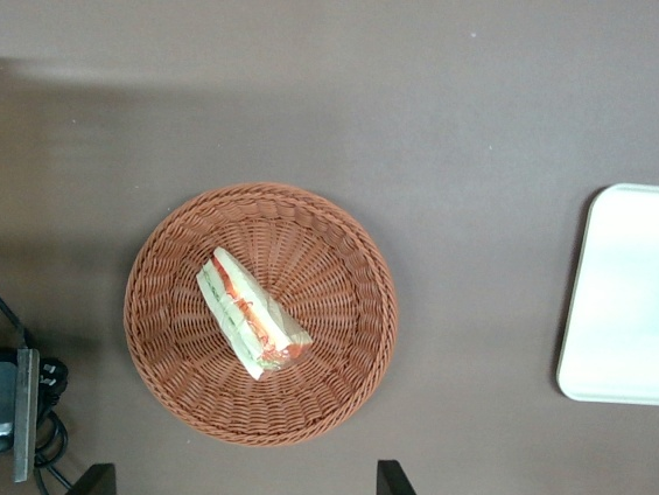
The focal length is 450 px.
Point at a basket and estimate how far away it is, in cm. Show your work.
Position in the image: (303, 248)
Endpoints: (125, 314), (397, 314)
Apparent size = 397 - 125 = 272 px
Real size ≈ 29.3 cm
Distance = focal length · real size / apparent size = 450 · 29.3 / 272 = 48.5 cm
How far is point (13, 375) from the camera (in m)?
0.487
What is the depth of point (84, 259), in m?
0.526
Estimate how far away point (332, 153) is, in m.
0.511
